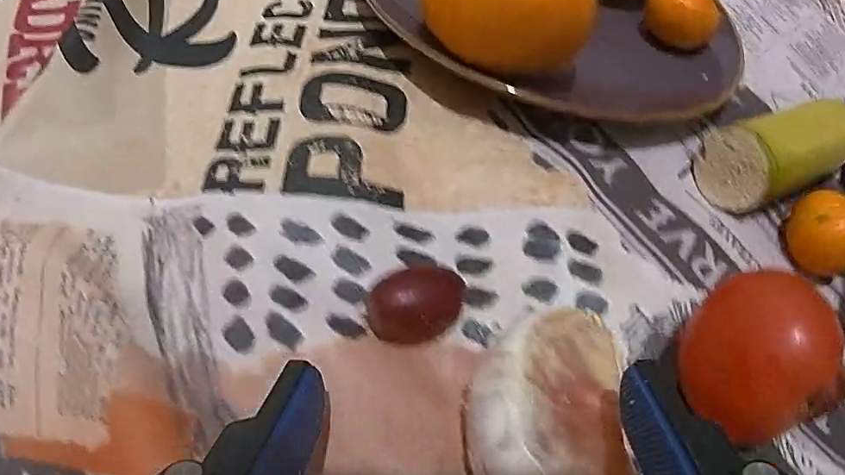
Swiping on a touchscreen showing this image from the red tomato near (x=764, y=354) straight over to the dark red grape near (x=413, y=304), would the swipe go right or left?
Left
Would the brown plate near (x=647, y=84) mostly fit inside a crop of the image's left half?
No
